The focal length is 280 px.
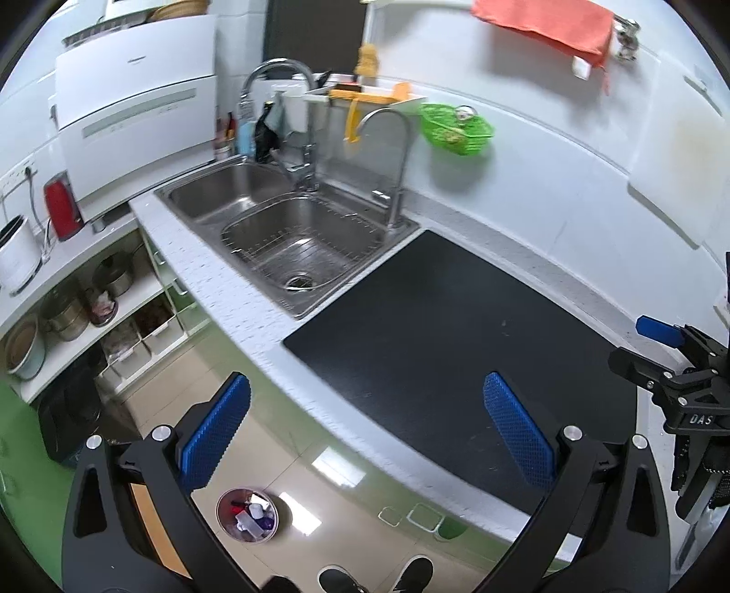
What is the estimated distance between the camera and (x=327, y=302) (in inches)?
17.94

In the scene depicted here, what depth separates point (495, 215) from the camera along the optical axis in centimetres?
58.4

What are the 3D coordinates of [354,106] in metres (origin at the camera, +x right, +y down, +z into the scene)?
(-0.019, -0.360, 0.448)

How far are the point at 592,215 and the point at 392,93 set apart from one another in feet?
1.704

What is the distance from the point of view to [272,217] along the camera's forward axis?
0.698 metres

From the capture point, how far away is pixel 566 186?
1.435 feet

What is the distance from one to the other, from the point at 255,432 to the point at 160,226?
0.874 meters

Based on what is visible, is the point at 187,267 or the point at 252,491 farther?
the point at 252,491

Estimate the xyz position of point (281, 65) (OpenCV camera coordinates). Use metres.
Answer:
(-0.198, -0.550, 0.477)

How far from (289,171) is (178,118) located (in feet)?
1.534

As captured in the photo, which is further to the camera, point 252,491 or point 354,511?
point 354,511

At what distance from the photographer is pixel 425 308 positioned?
47.1cm

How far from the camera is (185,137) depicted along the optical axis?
679mm

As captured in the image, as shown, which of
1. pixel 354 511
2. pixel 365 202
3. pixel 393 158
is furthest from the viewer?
pixel 354 511

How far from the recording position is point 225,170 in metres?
0.853

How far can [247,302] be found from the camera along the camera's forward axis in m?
0.434

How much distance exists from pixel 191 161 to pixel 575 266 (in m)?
1.201

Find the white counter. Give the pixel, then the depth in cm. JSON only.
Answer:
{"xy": [219, 283], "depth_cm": 45.3}
